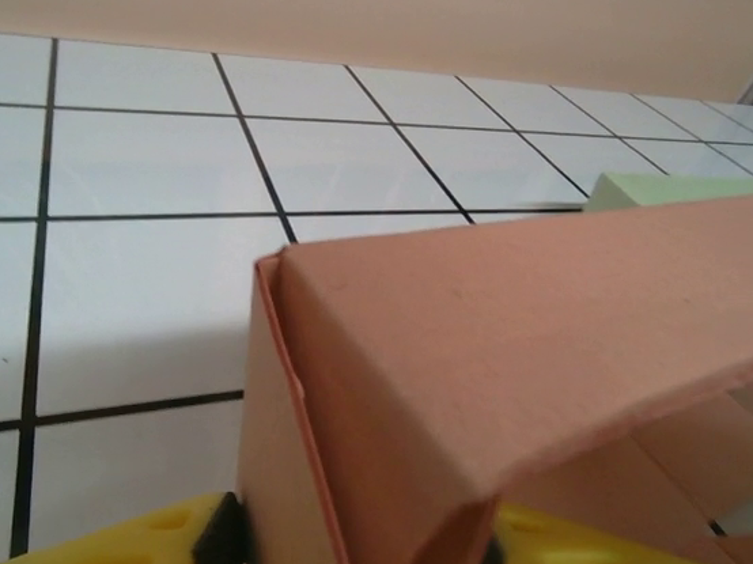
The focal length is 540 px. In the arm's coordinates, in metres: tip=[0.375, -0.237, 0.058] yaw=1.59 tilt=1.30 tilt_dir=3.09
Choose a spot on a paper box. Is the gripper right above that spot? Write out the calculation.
Paper box: pixel (434, 370)
Where the gripper would land: (350, 522)
Gap right in the image ≈ 0.002 m
Gap up in the image ≈ 0.001 m
Image right, in the arm's axes = (cos(yaw), sin(yaw)) = (cos(1.59), sin(1.59)) = (-0.019, 1.000)
Image up, in the arm's axes = (-sin(yaw), cos(yaw)) = (-1.000, -0.019)
Move = gap right × image right + gap up × image up = 0.002 × (-0.019, 1.000) + 0.001 × (-1.000, -0.019) = (-0.001, 0.002) m
Target = tip + move = (0.375, -0.237) + (-0.001, 0.002) = (0.374, -0.235) m
Distance to move = √((-0.001)² + 0.002²) = 0.002 m
Lined up (within 0.02 m)? 0.002 < 0.02, so yes
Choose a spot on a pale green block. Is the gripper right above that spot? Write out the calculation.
Pale green block: pixel (619, 190)
Where the gripper would land: (350, 522)
Gap right in the image ≈ 0.133 m
Gap up in the image ≈ 0.181 m
Image right, in the arm's axes = (cos(yaw), sin(yaw)) = (cos(1.59), sin(1.59)) = (-0.019, 1.000)
Image up, in the arm's axes = (-sin(yaw), cos(yaw)) = (-1.000, -0.019)
Move = gap right × image right + gap up × image up = 0.133 × (-0.019, 1.000) + 0.181 × (-1.000, -0.019) = (-0.184, 0.130) m
Target = tip + move = (0.375, -0.237) + (-0.184, 0.130) = (0.191, -0.107) m
Distance to move = √((-0.184)² + 0.130²) = 0.225 m
Lined up (within 0.02 m)? 0.225 ≥ 0.02, so no
